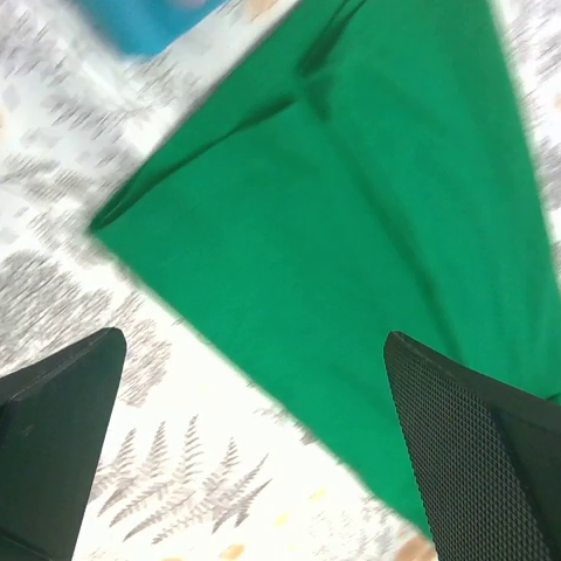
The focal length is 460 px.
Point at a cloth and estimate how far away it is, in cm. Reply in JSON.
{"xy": [346, 199], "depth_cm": 25.9}
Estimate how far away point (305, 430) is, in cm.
32.8
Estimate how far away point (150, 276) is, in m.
0.223
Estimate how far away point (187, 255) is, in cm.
22.7
